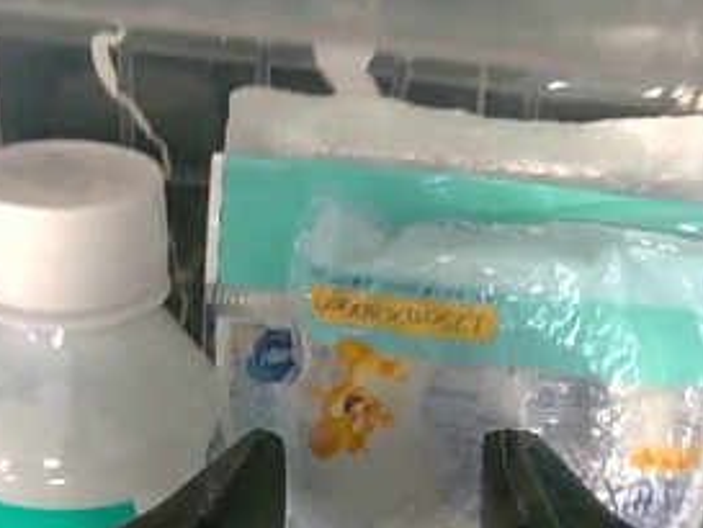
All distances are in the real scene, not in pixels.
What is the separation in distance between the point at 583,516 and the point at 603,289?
0.054 m

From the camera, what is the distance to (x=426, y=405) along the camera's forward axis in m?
0.155

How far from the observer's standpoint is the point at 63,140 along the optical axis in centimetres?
17.4

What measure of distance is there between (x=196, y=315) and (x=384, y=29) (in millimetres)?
62

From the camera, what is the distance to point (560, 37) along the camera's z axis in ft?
0.533

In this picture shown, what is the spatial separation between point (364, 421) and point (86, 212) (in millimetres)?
51

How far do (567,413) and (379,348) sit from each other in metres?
0.031

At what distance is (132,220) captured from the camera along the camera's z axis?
0.146 m

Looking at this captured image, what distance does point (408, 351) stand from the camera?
0.152 metres

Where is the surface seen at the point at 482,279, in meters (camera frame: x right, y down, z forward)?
(0.020, 0.002, 0.149)

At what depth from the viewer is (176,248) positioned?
0.182m

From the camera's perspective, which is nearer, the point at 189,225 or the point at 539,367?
the point at 539,367

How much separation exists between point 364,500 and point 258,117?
0.063m

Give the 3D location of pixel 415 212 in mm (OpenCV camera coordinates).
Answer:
(10, -8, 154)

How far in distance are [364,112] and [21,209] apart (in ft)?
0.181

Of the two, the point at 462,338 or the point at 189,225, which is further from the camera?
the point at 189,225

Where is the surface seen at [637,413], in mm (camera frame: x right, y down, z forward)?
(45, 23, 155)

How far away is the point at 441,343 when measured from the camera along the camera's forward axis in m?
0.152

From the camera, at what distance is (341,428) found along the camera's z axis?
158 mm

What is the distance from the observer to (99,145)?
0.165 meters
